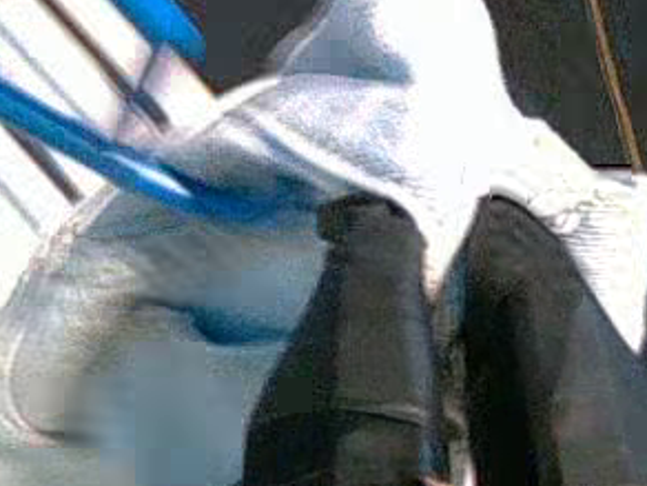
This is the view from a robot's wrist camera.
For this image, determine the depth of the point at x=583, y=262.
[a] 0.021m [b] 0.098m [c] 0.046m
[b]
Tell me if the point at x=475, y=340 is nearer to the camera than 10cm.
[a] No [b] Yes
[b]
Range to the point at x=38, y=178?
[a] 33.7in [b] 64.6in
[a]
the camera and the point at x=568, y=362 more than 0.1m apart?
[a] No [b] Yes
[a]
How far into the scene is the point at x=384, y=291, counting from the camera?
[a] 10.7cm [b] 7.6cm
[b]
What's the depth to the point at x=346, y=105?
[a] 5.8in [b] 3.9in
[b]
